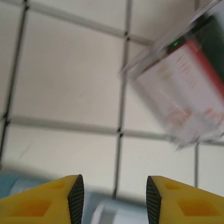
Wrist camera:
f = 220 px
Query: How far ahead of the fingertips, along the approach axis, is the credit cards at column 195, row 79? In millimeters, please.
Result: 117 mm
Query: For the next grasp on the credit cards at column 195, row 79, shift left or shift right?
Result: Right
